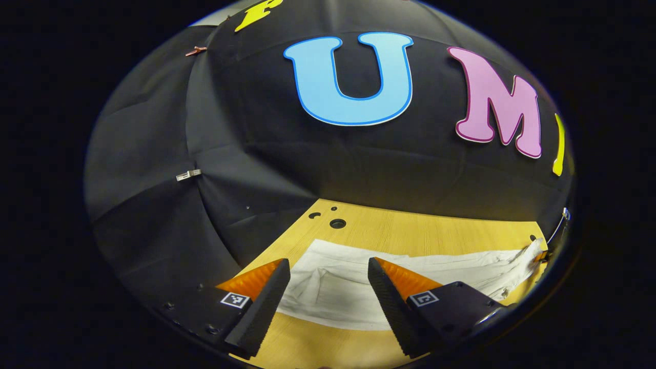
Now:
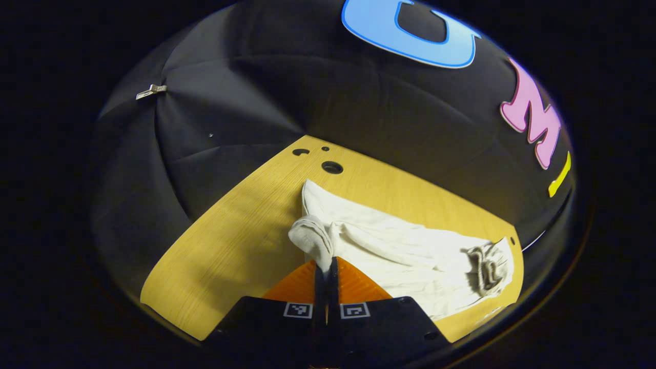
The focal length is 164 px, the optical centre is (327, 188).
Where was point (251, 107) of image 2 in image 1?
[271, 184]
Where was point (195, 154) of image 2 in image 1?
[237, 221]
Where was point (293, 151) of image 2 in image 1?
[309, 216]
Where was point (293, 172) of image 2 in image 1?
[307, 234]
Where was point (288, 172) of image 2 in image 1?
[303, 235]
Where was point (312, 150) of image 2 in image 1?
[323, 212]
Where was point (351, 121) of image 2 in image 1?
[345, 184]
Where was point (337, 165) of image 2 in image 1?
[342, 220]
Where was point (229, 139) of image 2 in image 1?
[262, 209]
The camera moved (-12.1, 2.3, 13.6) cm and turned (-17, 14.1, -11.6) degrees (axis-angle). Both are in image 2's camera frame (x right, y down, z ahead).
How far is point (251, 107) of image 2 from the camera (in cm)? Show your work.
Same point in image 1: (271, 184)
Lens distortion: too large to triangulate
Depth by eye ≈ 40.0 cm
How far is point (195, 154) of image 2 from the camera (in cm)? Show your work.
Same point in image 1: (237, 221)
Lens distortion: too large to triangulate
Depth by eye ≈ 39.4 cm
